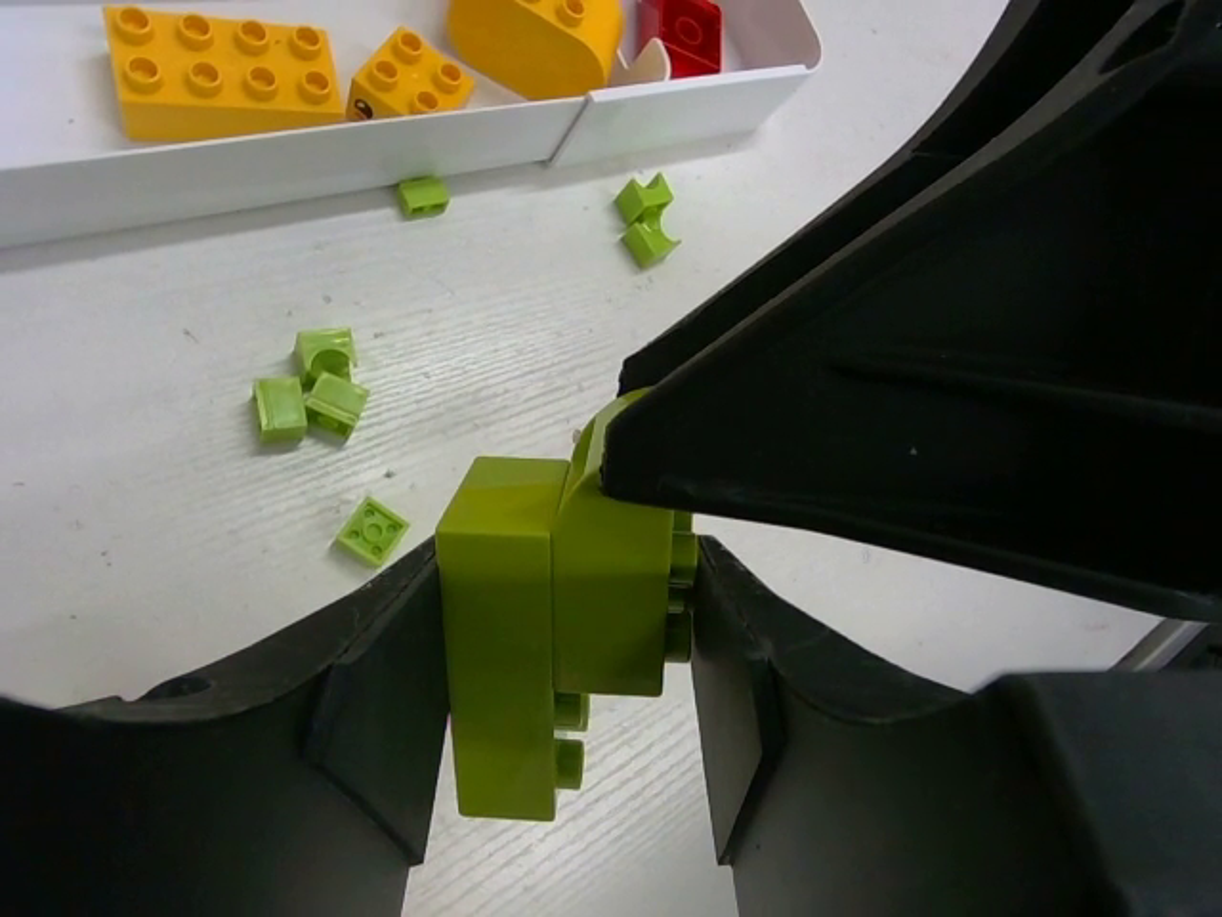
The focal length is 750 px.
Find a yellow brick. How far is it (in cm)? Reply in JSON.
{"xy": [197, 77], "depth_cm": 22.4}
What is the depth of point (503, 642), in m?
0.128
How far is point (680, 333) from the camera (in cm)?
14.1
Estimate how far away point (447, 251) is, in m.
0.273
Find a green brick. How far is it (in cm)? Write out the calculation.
Location: (277, 396)
Edges: (276, 379), (284, 439)
Span in pixels = sqrt((284 - 276)^2 + (439 - 379)^2) = 61 px
Physical span ≈ 1.8 cm
Depth = focal length * physical span / span in pixels = 750 * 1.8 / 61 = 22.1 cm
